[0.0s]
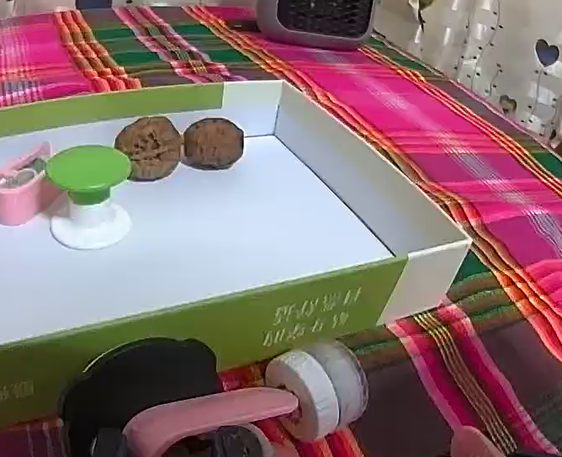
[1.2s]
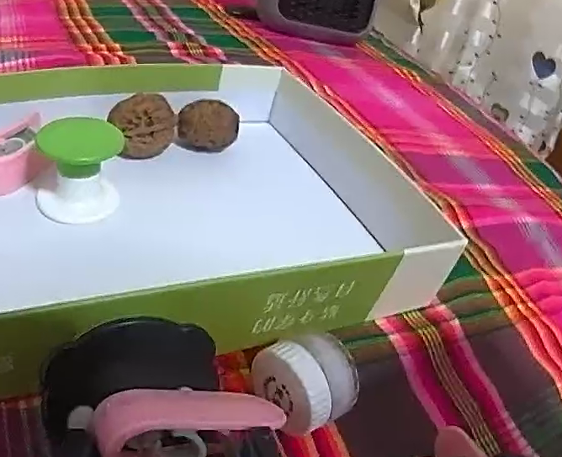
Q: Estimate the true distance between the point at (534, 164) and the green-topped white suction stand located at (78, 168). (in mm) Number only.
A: 365
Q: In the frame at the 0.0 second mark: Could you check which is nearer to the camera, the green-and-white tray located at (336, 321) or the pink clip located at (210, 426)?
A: pink clip
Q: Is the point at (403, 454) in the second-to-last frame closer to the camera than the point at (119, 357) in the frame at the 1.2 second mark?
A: no
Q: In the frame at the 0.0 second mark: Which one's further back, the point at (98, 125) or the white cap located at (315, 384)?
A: point at (98, 125)
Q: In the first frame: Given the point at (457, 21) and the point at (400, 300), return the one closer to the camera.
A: point at (400, 300)
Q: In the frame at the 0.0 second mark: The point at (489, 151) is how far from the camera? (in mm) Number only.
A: 366
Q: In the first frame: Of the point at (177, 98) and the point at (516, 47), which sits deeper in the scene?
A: point at (516, 47)
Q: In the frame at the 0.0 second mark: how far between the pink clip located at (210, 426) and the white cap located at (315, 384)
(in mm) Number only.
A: 33
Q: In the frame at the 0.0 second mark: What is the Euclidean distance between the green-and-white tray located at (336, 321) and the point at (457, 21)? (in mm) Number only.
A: 722
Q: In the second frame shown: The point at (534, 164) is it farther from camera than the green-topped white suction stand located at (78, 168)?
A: yes
